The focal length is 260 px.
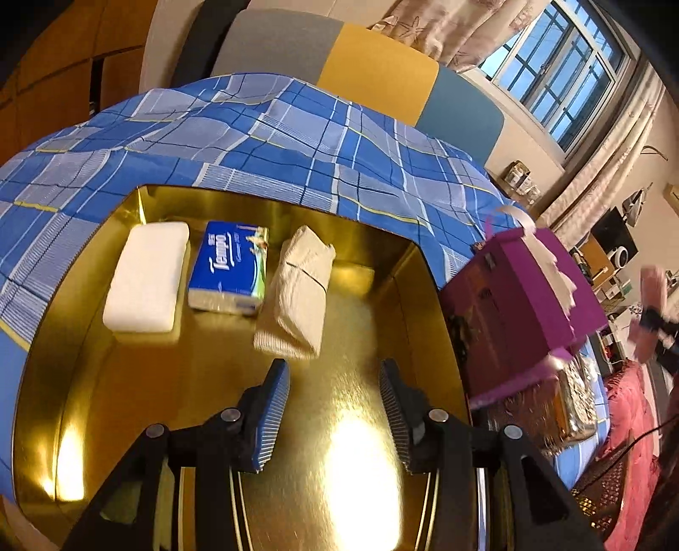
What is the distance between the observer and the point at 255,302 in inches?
6.71

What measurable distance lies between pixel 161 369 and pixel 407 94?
988mm

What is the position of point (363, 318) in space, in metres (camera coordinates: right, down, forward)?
(0.026, 0.020, 0.227)

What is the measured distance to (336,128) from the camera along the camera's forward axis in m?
0.483

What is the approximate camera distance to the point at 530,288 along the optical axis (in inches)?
5.08

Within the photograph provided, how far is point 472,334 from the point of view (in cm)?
16.5

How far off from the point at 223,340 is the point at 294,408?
68 millimetres

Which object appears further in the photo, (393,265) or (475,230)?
(475,230)

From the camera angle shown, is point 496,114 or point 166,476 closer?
point 166,476

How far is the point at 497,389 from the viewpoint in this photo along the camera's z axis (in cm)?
13.9

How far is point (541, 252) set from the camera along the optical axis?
136 mm

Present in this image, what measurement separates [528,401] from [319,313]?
182 millimetres

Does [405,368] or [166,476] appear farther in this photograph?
[405,368]

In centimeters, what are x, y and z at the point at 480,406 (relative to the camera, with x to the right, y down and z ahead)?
(11.8, 8.9, 17.2)

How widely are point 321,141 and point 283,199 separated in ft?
0.855

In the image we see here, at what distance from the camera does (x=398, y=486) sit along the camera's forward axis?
148 millimetres

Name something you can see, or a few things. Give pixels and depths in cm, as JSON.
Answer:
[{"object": "gold tray", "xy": [408, 271], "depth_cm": 24.2}, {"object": "white sponge", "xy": [147, 276], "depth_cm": 15.7}, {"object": "blue tissue pack", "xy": [229, 271], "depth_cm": 16.7}]

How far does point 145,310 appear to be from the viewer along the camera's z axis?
0.145 metres
